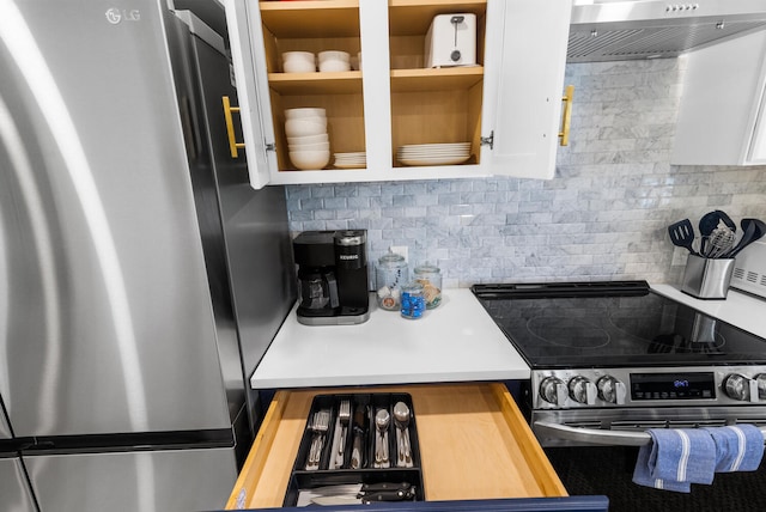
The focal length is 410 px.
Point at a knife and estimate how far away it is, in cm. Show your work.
Location: (363, 493)
Edges: (311, 498), (414, 491)
Size in pixels = √((414 - 311)² + (498 - 491)²) = 103 px
Physical size ≈ 22.2 cm
Distance from the camera = focal length · physical size / size in pixels = 410 · 22.2 / 103 = 88.4 cm
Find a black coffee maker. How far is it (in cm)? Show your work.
Location: (332, 276)
Edges: (330, 231), (334, 324)
Size in pixels = √((334 - 330)² + (324 - 231)²) = 93 px
Physical size ≈ 29.9 cm
Distance from the camera = focal length · physical size / size in pixels = 410 · 29.9 / 93 = 131.8 cm
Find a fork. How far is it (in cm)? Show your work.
Location: (344, 428)
Edges: (339, 465), (346, 400)
Size in pixels = √((346 - 339)² + (465 - 400)²) = 65 px
Physical size ≈ 17.5 cm
Distance from the camera = focal length · physical size / size in pixels = 410 · 17.5 / 65 = 110.4 cm
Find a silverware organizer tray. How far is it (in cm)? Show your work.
Location: (366, 445)
Edges: (293, 465), (415, 427)
Size in pixels = √((415 - 293)² + (465 - 427)²) = 128 px
Physical size ≈ 29.5 cm
Distance from the camera = focal length · physical size / size in pixels = 410 · 29.5 / 128 = 94.5 cm
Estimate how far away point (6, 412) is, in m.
0.93
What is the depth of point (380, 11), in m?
1.05
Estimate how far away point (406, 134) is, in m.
1.39
